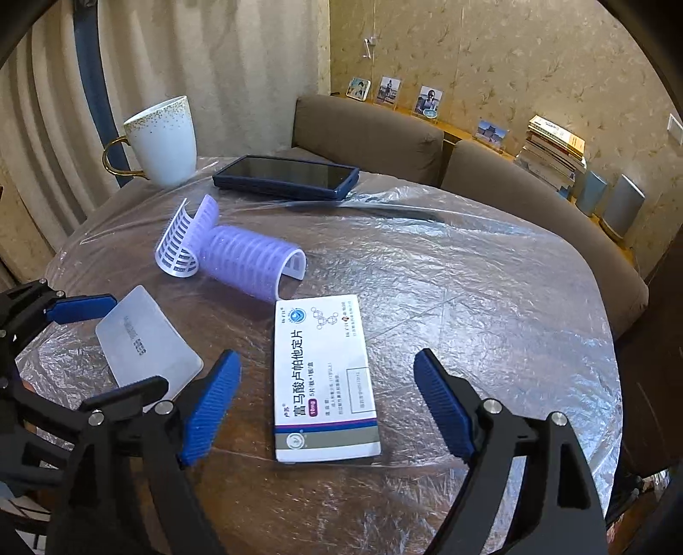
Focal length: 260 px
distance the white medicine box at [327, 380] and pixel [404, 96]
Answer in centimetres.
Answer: 144
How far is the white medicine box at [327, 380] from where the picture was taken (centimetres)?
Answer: 15
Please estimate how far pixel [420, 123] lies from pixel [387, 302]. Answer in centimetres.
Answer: 112
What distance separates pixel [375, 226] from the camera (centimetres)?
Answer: 23
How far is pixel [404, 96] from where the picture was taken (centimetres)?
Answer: 105
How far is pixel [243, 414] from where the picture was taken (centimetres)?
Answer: 14
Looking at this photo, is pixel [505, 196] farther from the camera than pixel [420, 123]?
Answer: No
